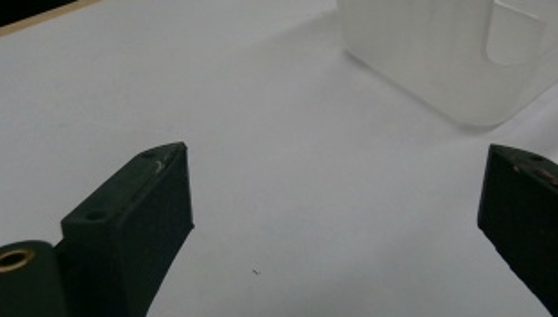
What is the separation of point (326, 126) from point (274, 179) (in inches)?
1.99

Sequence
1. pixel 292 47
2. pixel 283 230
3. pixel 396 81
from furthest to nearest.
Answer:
1. pixel 292 47
2. pixel 396 81
3. pixel 283 230

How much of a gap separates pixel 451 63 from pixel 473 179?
2.51 inches

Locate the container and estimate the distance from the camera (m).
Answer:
[430, 27], 0.202 m

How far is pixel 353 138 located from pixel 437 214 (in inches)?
2.63

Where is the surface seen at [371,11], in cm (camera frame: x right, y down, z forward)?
(5.7, -9.1, 23.5)

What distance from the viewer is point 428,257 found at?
17.8 centimetres

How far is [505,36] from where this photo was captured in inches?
8.02

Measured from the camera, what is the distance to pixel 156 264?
0.083 m

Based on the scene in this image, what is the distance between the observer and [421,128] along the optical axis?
0.231 meters

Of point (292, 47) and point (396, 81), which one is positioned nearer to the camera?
point (396, 81)

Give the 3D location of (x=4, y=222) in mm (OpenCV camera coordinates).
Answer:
(-155, 36, 229)

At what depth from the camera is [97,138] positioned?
26.5cm

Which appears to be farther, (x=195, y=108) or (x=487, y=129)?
(x=195, y=108)

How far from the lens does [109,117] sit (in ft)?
0.915

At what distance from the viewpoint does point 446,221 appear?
188 millimetres

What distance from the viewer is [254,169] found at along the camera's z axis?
229 mm

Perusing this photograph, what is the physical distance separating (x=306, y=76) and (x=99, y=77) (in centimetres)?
16.7
